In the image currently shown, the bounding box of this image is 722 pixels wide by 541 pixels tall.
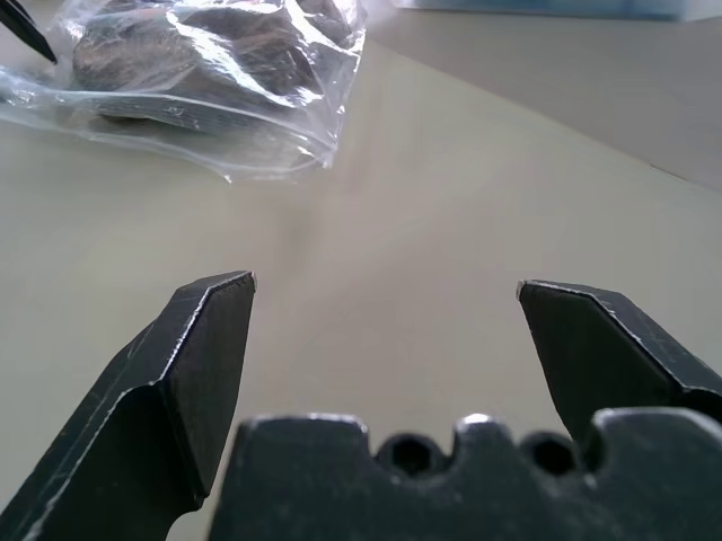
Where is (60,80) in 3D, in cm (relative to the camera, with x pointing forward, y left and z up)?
(31.3, 20.9, 13.5)

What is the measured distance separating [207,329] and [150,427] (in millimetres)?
17

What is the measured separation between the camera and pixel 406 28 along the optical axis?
0.389m

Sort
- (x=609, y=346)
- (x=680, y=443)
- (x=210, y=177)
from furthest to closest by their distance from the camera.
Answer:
(x=210, y=177) → (x=609, y=346) → (x=680, y=443)

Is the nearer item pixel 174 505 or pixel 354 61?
pixel 174 505

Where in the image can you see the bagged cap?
(192, 51)

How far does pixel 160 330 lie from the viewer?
6.6 cm

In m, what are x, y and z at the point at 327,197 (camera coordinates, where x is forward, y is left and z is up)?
(0.240, 0.015, 0.039)

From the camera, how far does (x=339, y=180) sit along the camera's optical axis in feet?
0.818

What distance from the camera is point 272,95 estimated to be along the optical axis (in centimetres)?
27.6

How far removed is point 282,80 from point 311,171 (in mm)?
74

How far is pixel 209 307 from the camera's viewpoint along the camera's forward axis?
7.4 centimetres

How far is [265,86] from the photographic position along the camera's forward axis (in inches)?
10.95

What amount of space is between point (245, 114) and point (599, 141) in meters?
0.216

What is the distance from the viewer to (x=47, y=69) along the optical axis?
32.6cm

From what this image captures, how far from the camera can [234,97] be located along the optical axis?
0.892 feet

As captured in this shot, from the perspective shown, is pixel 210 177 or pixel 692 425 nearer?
pixel 692 425
